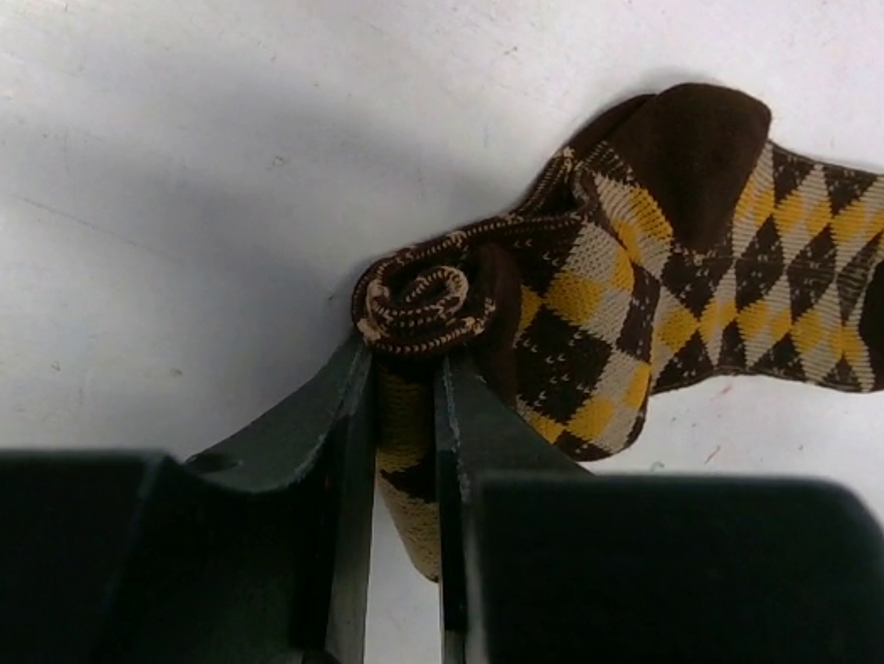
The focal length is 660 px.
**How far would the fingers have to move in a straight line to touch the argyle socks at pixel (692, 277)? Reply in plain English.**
It's 8.8 centimetres.

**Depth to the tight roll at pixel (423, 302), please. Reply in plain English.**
Close to 13.8 centimetres.

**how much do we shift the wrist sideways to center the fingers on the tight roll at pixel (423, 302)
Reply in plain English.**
That's 0.3 centimetres to the right.

